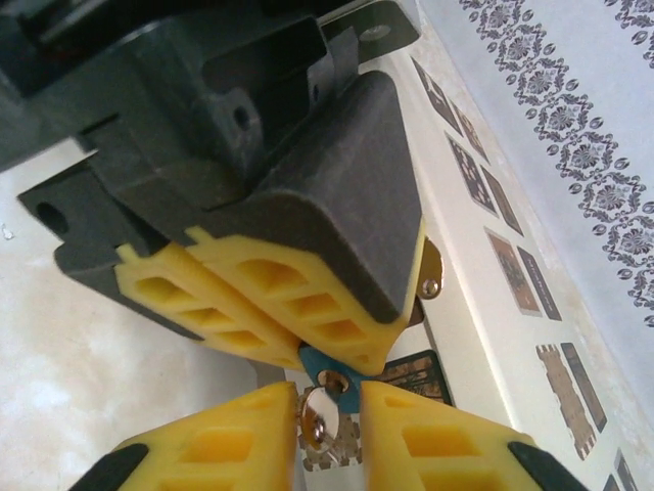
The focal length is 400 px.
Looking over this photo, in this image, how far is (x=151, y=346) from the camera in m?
0.180

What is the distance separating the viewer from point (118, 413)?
0.161 metres

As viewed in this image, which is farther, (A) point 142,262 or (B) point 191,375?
(B) point 191,375

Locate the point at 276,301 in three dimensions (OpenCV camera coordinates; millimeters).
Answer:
(-9, 9, 70)

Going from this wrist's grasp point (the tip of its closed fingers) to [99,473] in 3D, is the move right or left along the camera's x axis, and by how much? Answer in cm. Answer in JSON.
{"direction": "left", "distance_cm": 3.3}

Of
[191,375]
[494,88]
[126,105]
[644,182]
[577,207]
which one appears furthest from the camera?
[494,88]

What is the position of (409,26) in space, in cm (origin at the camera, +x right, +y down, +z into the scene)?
(2.3, -6.3, 11.2)

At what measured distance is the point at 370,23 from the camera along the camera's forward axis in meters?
0.107

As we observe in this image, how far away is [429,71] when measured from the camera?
0.517 meters

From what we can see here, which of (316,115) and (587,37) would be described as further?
(587,37)

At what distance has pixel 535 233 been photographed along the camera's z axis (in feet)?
1.572

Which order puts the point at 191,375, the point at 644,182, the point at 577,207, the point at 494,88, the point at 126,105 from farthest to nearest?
the point at 494,88, the point at 577,207, the point at 644,182, the point at 191,375, the point at 126,105

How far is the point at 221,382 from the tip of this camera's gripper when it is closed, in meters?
0.114

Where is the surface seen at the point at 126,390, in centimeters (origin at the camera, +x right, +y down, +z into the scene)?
(-8.4, 5.9, 16.7)

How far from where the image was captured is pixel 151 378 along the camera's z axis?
174mm

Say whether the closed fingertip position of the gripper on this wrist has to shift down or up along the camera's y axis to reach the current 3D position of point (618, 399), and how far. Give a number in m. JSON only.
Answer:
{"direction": "down", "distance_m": 0.122}

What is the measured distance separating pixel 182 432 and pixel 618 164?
22.52 inches

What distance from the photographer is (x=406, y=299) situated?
0.231 ft

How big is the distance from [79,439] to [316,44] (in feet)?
0.540

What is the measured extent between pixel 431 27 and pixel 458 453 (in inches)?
26.11

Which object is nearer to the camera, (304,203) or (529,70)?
(304,203)

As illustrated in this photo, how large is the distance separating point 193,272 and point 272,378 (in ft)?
0.487

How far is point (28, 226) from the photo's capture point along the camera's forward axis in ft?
0.564

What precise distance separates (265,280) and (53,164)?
0.178 meters

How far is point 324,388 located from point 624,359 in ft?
1.760

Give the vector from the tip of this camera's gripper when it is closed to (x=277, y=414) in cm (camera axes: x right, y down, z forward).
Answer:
(-1.0, -0.5, -2.0)

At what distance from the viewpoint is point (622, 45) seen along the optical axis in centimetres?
46.8
